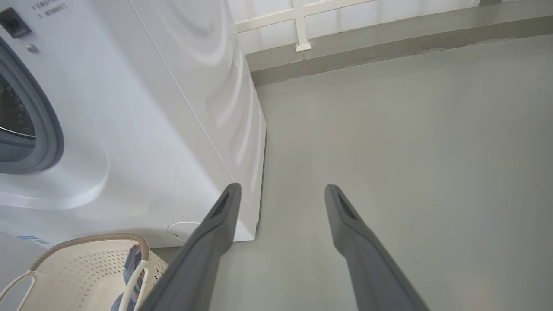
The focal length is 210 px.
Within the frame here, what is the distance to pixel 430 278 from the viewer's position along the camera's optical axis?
32.5cm

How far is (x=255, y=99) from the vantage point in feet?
1.89

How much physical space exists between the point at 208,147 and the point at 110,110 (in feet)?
0.38

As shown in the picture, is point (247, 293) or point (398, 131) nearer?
point (247, 293)

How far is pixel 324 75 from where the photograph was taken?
829mm

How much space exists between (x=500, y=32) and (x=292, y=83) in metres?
0.78

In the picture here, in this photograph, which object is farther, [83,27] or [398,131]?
[398,131]

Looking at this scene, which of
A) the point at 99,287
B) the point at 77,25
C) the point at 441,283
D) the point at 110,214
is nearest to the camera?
the point at 77,25

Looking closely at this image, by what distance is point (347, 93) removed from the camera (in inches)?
28.17

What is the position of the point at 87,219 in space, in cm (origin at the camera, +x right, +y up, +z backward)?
(-35.6, -12.1, -37.5)

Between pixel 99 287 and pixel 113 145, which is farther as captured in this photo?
pixel 99 287

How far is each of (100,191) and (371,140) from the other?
57.4cm

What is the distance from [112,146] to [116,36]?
13.3cm

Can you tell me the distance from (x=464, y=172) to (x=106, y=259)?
0.78 metres

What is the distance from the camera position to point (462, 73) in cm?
63.8

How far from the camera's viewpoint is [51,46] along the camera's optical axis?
0.526 ft

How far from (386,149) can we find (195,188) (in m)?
0.44

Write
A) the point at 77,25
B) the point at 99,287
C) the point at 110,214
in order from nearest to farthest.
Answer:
the point at 77,25 → the point at 110,214 → the point at 99,287

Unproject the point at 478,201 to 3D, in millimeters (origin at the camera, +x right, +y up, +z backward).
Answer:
(375, -86, -380)

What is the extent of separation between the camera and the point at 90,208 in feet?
1.13

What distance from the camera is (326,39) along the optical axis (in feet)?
2.97

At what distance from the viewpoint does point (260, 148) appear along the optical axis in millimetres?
562

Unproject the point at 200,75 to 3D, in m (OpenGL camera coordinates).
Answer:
(-0.109, 0.111, -0.290)
